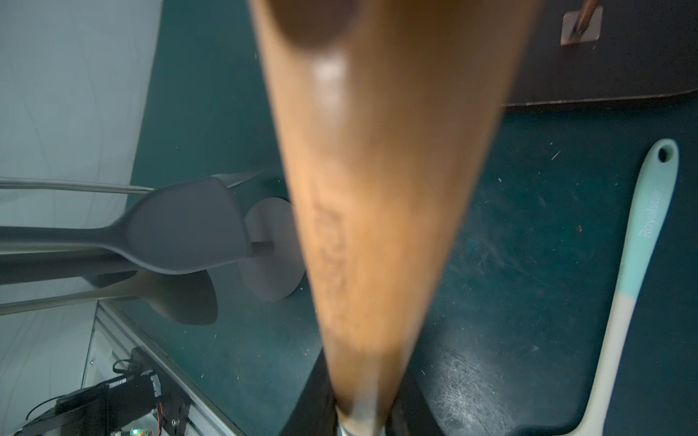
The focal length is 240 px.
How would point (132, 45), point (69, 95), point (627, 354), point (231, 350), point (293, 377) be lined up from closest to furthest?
1. point (627, 354)
2. point (293, 377)
3. point (231, 350)
4. point (69, 95)
5. point (132, 45)

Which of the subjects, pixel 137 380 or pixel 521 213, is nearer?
pixel 521 213

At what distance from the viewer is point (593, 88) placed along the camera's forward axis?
199 mm

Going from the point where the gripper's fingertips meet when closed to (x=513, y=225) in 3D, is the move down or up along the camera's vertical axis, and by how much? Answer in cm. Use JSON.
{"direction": "up", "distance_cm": 3.9}

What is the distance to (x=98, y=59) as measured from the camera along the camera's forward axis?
51.6cm

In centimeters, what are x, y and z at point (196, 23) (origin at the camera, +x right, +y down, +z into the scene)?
(-34.8, -38.0, 52.6)

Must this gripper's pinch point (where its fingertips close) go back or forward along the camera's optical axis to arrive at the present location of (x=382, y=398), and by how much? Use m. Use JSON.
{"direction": "back", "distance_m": 0.032}

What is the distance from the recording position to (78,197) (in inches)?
20.96

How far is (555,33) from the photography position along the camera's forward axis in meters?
0.213

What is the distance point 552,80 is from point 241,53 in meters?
0.473

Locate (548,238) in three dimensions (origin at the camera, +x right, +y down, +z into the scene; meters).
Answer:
(0.168, 0.022, 0.217)

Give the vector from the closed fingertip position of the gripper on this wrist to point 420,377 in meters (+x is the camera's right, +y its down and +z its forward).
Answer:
(0.064, 0.109, 0.160)

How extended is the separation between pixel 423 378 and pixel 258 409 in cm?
25.7

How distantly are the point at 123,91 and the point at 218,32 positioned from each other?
276 mm

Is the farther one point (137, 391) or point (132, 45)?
point (132, 45)

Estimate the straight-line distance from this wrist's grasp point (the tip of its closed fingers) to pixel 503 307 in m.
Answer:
0.191

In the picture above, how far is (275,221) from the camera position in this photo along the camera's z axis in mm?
364

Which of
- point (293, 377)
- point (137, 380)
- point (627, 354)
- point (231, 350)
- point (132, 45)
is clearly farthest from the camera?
point (132, 45)

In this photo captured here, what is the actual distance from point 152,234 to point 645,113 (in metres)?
0.416

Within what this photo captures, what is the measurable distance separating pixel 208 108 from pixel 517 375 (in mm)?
600

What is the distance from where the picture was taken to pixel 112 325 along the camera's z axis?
0.566 meters

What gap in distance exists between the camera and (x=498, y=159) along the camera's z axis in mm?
240

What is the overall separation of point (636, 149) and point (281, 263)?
0.385 metres

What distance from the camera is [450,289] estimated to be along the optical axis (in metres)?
0.249

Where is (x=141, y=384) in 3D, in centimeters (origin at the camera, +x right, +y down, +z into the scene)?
(-37.2, 27.5, 42.1)

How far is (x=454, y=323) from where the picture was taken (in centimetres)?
24.5

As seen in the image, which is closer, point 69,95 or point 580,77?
point 580,77
